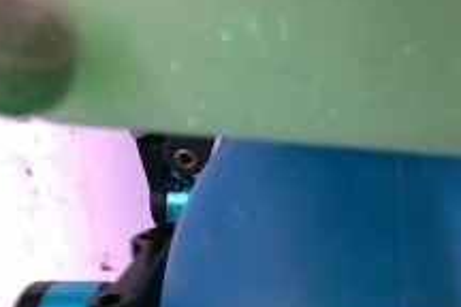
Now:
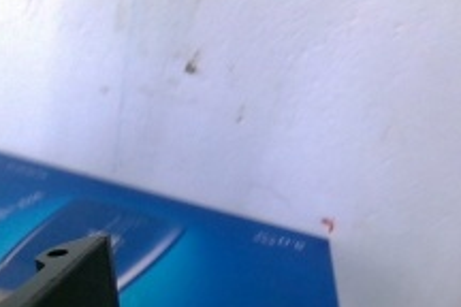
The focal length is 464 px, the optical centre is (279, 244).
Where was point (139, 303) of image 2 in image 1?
out of view
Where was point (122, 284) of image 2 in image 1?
out of view
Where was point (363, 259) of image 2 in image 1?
out of view
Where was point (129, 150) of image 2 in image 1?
out of view
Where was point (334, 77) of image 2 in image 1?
hidden
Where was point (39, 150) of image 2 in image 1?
out of view
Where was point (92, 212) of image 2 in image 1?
out of view
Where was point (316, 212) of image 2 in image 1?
out of view
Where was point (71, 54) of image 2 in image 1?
out of view
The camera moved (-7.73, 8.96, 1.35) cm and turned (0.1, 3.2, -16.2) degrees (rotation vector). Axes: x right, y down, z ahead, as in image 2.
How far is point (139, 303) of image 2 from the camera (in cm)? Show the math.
Match in image 1: out of view, so can't triangulate
Depth ~ 18.3 cm
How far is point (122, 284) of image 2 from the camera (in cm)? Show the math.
Match in image 1: out of view, so can't triangulate
Depth ~ 19.3 cm
